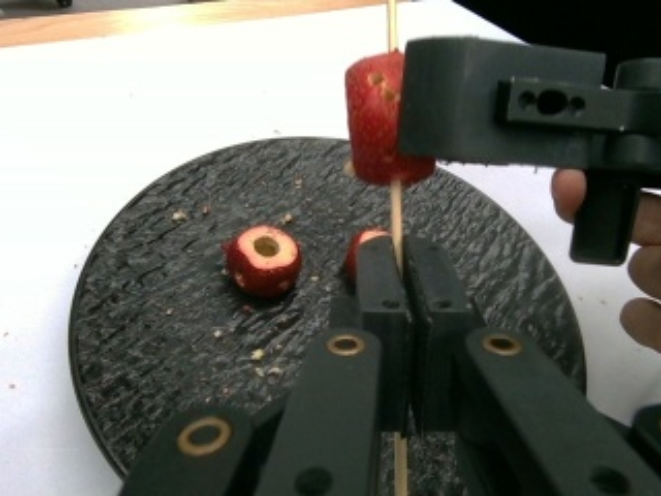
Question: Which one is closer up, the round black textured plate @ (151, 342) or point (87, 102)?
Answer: round black textured plate @ (151, 342)

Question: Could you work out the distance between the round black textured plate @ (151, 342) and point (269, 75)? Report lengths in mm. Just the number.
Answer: 248

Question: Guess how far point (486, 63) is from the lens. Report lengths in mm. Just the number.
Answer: 83

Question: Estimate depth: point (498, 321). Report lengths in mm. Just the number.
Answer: 200

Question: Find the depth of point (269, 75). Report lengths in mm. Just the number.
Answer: 350

